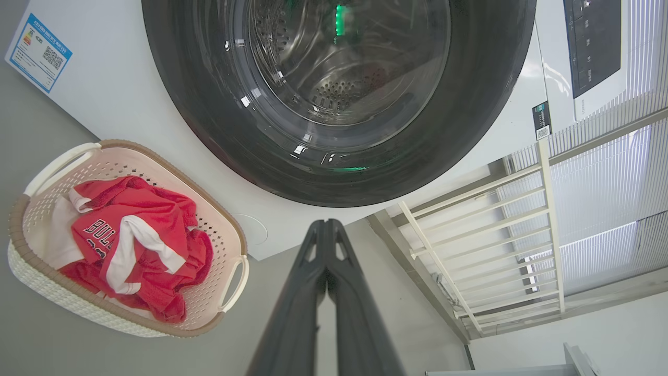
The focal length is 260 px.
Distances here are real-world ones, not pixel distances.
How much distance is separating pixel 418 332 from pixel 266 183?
5.292ft

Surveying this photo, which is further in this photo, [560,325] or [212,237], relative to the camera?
[560,325]

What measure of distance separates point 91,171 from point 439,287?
2.482 m

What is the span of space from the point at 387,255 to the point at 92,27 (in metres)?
1.664

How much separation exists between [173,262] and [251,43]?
0.353 m

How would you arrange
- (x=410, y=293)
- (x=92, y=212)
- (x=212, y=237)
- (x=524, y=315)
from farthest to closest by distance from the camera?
(x=524, y=315) > (x=410, y=293) > (x=212, y=237) > (x=92, y=212)

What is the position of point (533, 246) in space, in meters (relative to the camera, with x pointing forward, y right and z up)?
(1.976, 1.566, -0.354)

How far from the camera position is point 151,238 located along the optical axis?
0.334m

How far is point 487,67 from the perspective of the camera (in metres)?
0.323

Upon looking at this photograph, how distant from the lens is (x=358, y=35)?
37.1 cm

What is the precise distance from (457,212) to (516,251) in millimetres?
638

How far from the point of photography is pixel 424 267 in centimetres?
213.2

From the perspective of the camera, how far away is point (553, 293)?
2.312 metres

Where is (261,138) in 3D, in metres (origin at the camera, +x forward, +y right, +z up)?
(0.412, -0.121, 0.104)

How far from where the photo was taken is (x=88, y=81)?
0.384 meters

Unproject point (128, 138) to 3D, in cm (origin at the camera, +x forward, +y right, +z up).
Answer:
(44.9, -37.9, 11.6)

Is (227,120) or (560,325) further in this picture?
(560,325)

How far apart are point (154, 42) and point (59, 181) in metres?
0.218

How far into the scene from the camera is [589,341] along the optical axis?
211.1 cm

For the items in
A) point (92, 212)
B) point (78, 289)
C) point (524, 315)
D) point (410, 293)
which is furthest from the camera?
point (524, 315)

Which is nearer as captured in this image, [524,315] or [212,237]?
[212,237]

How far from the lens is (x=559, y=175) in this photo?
1582mm

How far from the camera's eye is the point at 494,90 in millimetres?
332
